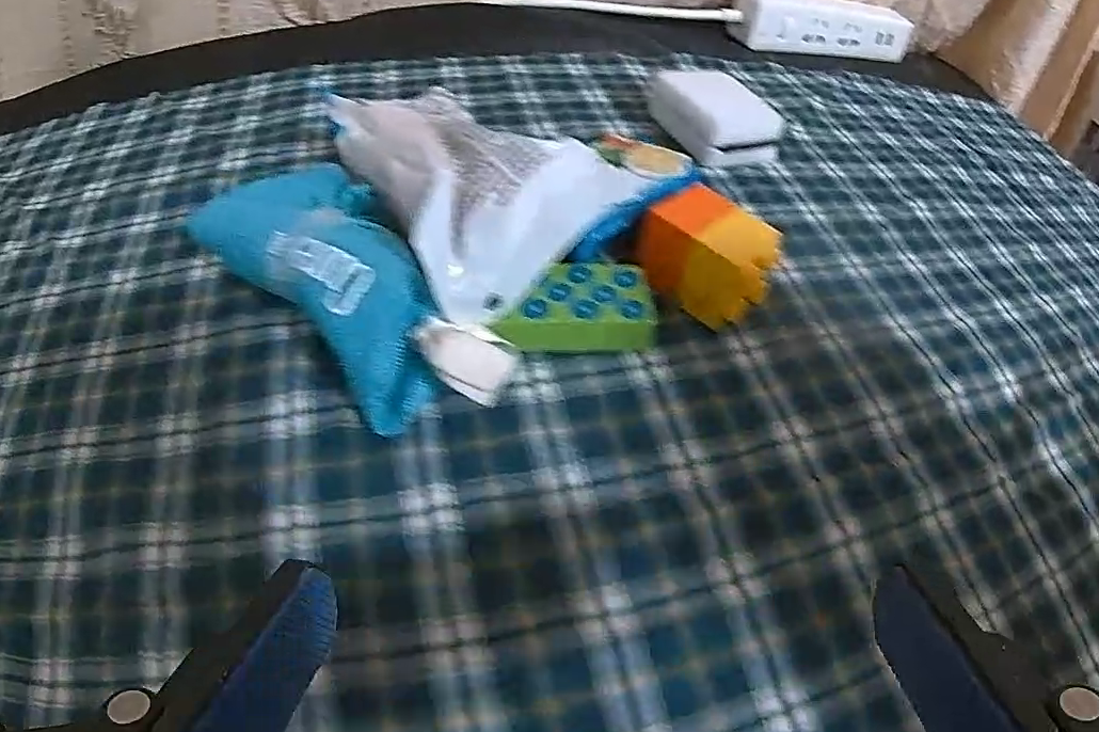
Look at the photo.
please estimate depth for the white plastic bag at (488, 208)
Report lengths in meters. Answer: 0.198 m
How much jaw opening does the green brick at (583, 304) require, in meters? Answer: 0.046 m
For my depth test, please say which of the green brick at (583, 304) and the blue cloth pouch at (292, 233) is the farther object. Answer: The green brick
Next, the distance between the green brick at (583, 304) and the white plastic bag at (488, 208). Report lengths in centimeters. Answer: 4.4 cm
